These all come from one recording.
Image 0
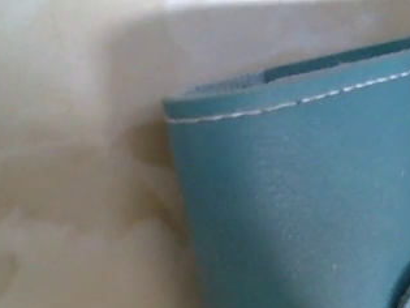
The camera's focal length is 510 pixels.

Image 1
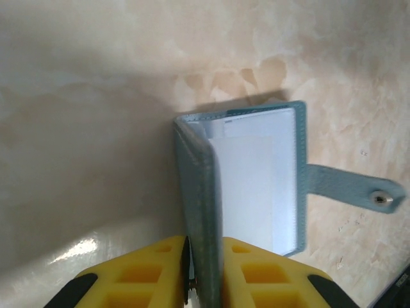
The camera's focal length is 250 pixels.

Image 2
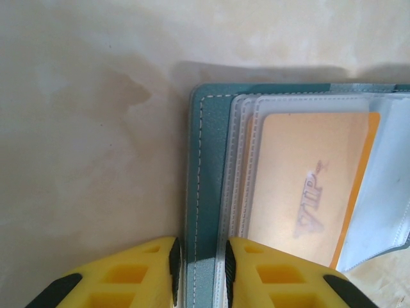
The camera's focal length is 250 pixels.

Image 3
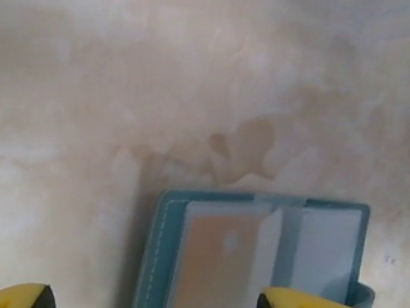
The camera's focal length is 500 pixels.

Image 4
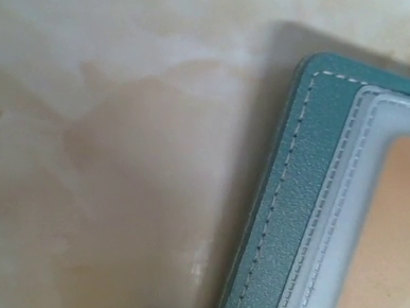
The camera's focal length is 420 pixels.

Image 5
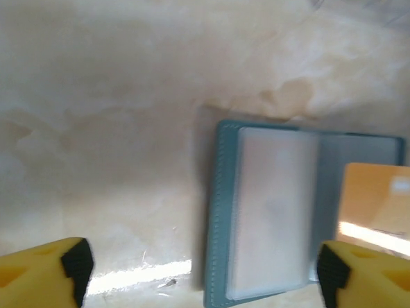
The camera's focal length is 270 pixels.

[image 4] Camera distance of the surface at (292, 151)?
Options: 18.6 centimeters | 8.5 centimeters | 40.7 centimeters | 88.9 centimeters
8.5 centimeters

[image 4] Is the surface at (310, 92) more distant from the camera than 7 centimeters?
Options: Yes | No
Yes

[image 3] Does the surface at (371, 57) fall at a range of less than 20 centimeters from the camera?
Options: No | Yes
No

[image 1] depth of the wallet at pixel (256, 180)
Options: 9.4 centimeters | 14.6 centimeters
14.6 centimeters

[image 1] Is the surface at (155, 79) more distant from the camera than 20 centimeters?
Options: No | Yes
No

